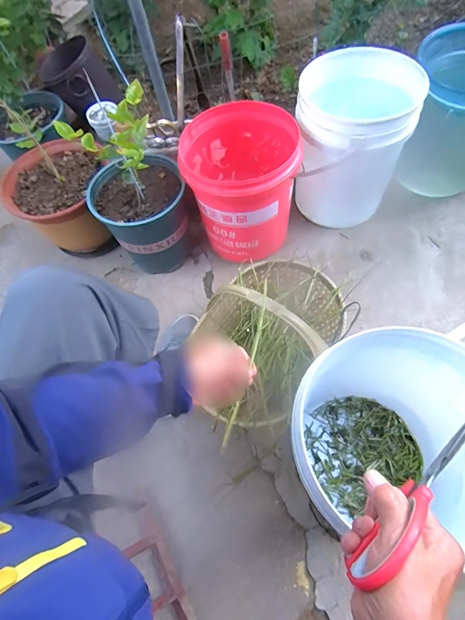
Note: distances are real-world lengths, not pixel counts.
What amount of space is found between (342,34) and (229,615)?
58.30 inches

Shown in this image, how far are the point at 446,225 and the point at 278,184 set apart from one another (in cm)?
59.0

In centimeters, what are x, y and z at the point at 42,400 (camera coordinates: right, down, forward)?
(-20.1, 9.5, 36.3)

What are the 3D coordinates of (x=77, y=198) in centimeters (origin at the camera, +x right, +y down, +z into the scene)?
(-45.0, -32.5, 99.3)

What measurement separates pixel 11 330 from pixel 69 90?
3.202 feet

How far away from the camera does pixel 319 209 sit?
3.542ft

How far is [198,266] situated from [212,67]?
2.771 feet

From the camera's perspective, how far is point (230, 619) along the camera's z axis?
0.65 m

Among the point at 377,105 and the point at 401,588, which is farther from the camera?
the point at 377,105

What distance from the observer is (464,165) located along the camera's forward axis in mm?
1001

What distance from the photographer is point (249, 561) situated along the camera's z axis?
0.70 m

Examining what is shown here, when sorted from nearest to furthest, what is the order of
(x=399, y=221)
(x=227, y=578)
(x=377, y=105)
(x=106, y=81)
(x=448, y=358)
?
(x=448, y=358) < (x=227, y=578) < (x=377, y=105) < (x=399, y=221) < (x=106, y=81)

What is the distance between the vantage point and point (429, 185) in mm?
1069

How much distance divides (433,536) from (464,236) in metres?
1.01

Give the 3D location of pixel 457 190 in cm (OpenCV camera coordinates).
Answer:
(69.9, -37.2, 106.3)

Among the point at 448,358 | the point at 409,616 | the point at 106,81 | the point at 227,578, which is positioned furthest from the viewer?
the point at 106,81

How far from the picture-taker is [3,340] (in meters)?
0.45

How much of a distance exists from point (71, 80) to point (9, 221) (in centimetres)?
55.9

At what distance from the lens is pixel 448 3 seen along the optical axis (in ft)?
4.36

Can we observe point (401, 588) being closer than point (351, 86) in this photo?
Yes

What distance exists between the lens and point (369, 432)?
2.535 feet

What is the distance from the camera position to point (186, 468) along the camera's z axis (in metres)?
0.80

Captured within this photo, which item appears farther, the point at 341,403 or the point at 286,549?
the point at 341,403
